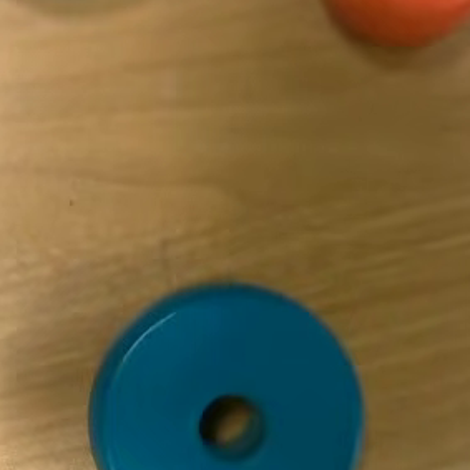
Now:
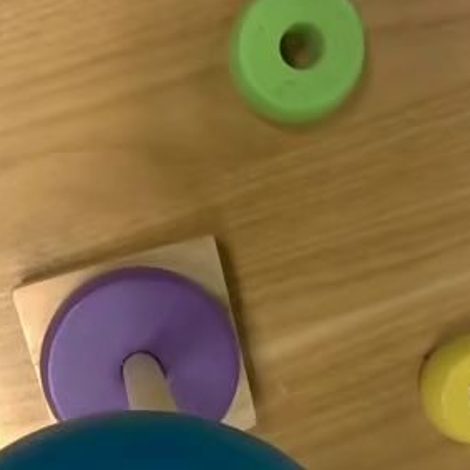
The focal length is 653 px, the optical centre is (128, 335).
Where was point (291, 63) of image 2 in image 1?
out of view
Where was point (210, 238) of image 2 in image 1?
out of view
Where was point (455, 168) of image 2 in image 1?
out of view
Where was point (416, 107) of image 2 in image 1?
out of view
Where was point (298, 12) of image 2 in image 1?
out of view
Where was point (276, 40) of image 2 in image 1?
out of view
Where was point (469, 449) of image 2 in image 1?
out of view
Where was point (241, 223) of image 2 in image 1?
out of view
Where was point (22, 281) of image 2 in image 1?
out of view
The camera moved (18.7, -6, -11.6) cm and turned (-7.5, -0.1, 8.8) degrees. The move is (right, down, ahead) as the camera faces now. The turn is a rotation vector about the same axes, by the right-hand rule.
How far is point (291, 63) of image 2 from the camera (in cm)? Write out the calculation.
In image 1: out of view, so can't triangulate
Estimated depth ≈ 25.9 cm
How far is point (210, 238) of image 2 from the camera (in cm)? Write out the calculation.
In image 1: out of view, so can't triangulate
Estimated depth ≈ 26.0 cm
